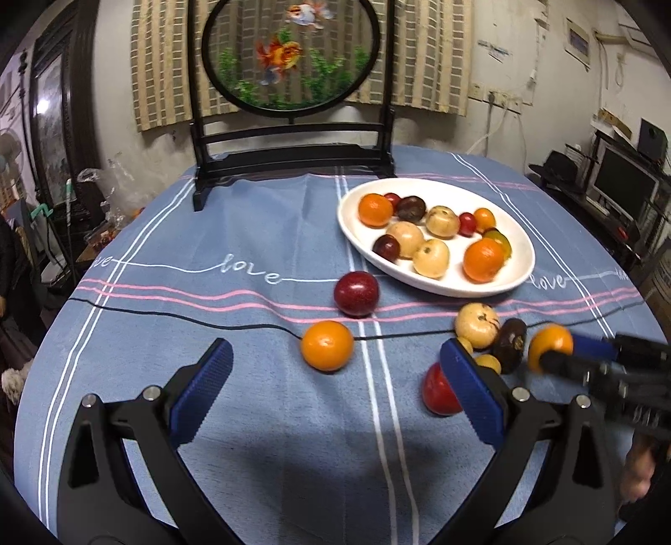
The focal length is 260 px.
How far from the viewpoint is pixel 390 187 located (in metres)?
0.379

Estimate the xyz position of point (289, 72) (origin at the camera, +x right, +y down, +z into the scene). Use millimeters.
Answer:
(-76, -320, 334)

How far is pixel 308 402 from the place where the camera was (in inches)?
6.28

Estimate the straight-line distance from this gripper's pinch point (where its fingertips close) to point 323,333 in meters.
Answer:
0.045

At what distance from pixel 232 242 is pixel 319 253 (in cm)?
11.0

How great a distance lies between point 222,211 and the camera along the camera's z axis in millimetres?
362

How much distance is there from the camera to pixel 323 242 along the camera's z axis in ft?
0.972

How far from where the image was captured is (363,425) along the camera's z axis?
151 mm

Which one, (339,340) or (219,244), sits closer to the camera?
(339,340)

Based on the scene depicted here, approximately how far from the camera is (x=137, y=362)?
0.541 ft

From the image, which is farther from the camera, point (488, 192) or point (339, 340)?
point (488, 192)

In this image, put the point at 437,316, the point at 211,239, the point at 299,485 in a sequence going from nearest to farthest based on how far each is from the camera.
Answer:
the point at 299,485, the point at 437,316, the point at 211,239

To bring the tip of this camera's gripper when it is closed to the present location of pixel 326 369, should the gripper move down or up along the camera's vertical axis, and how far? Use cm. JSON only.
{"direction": "down", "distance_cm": 3.9}

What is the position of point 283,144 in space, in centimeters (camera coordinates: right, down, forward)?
(-22.4, -52.6, 101.2)

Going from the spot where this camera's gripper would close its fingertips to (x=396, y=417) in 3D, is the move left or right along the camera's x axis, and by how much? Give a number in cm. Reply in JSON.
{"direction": "right", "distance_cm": 4.3}

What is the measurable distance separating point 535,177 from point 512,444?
1.546 metres

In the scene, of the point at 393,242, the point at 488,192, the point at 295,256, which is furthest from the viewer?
the point at 488,192

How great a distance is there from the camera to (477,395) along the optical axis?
0.074 m

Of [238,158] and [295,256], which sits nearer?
[295,256]

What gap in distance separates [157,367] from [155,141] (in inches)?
49.21

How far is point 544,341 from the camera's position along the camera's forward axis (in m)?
0.126

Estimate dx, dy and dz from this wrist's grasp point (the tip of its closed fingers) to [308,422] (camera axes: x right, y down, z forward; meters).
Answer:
(-0.018, 0.070, 0.018)

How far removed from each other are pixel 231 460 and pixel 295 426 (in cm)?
5.1

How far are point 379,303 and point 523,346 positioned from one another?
0.448 ft

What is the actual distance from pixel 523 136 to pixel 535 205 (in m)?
0.974

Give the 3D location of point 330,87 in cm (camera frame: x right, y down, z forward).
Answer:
(-0.8, -30.2, 36.2)

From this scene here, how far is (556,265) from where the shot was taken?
0.882 feet
